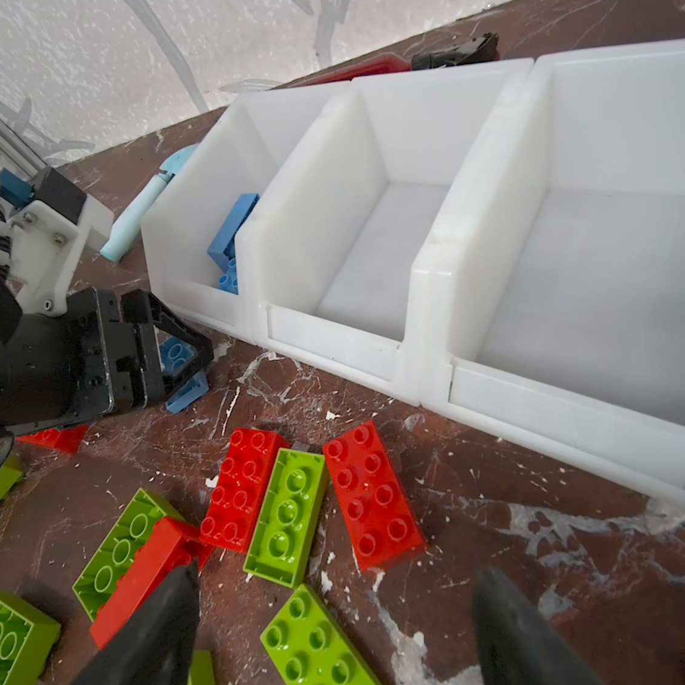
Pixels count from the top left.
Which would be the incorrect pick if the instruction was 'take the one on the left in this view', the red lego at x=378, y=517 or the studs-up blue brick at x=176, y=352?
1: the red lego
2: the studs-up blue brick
1

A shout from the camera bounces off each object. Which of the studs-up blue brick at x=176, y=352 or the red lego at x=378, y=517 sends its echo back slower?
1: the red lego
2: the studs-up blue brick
2

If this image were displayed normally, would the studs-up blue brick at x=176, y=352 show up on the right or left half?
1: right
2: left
2

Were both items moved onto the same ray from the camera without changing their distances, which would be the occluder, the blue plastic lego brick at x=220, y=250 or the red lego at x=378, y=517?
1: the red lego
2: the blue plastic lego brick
1

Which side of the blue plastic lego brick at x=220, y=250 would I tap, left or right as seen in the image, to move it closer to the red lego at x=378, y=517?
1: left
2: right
1

